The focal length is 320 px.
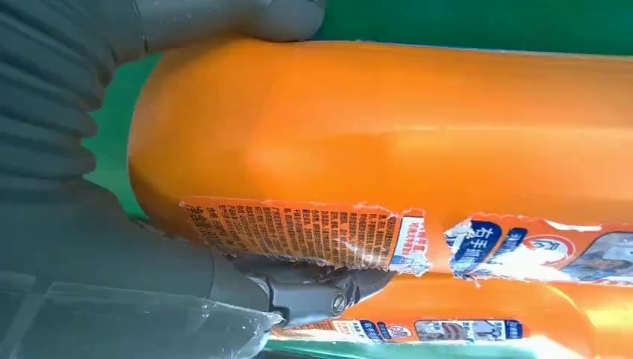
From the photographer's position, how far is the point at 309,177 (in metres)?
0.08

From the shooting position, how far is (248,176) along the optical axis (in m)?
0.08

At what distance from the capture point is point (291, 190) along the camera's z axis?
8.2 centimetres

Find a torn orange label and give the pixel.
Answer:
(298, 232)
